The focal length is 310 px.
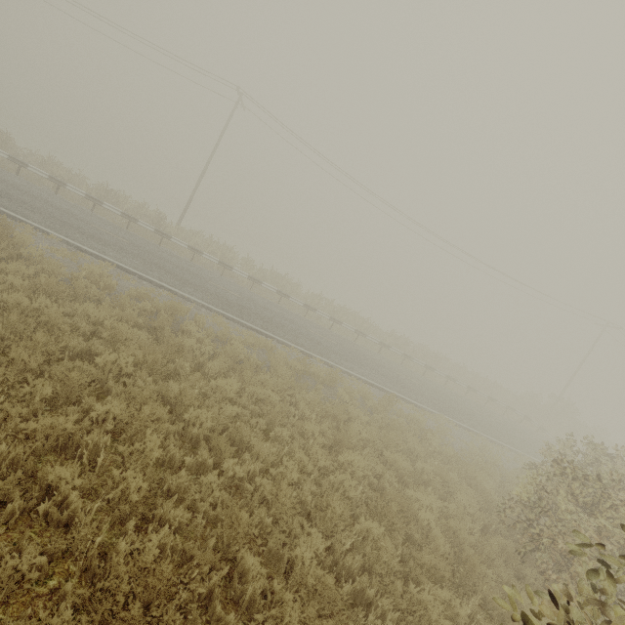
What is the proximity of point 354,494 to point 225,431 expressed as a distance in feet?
9.25

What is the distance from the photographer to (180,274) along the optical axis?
1438 centimetres

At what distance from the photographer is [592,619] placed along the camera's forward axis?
3.00m

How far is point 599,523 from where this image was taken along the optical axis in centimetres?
605

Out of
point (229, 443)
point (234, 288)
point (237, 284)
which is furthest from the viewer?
point (237, 284)

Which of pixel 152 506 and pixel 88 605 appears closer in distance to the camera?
pixel 88 605

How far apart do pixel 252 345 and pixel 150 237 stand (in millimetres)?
13412

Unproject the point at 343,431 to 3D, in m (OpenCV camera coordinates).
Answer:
(0.78, 3.00, 7.89)

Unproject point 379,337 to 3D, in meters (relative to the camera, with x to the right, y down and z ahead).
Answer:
(5.82, 2.17, 27.19)

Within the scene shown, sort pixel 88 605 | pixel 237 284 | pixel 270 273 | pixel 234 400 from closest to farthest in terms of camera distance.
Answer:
1. pixel 88 605
2. pixel 234 400
3. pixel 237 284
4. pixel 270 273

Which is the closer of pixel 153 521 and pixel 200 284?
pixel 153 521

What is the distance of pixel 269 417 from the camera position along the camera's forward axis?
7316 millimetres

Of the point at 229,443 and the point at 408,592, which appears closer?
the point at 408,592

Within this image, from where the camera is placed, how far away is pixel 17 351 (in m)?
5.02

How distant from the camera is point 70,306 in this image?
24.0 ft

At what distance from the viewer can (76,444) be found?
14.1ft

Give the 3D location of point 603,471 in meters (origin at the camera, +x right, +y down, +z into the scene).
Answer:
(8.49, 4.64, 9.13)

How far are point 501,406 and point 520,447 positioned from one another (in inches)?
449

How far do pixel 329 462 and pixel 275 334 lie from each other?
25.1 ft

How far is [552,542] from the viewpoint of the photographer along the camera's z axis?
6277mm
